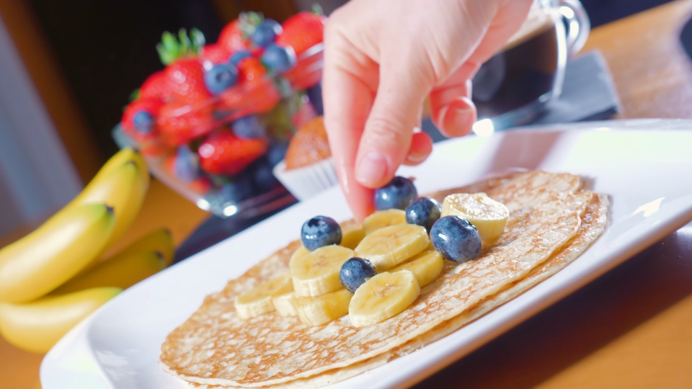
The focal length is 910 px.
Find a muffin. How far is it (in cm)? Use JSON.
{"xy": [308, 162], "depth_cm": 59.1}
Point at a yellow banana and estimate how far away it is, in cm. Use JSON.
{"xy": [117, 271], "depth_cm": 57.5}
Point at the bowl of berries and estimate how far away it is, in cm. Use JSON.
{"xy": [227, 110], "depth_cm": 59.4}
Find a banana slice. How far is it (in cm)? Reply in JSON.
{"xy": [393, 245], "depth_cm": 42.1}
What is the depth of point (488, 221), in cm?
41.9
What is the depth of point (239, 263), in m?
0.517
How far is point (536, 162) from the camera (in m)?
0.486
